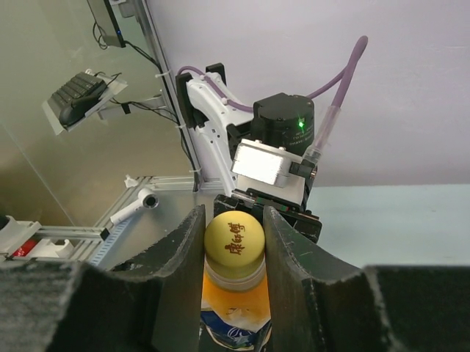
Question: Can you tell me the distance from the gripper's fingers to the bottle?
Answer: 5.4 cm

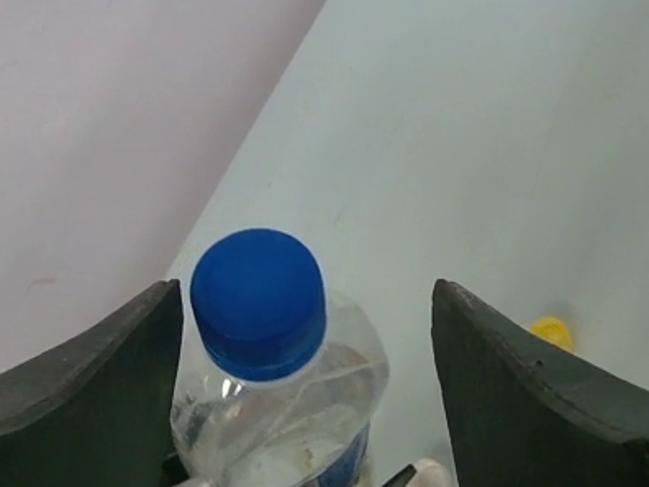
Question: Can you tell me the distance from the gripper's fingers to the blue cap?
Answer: 1.2 cm

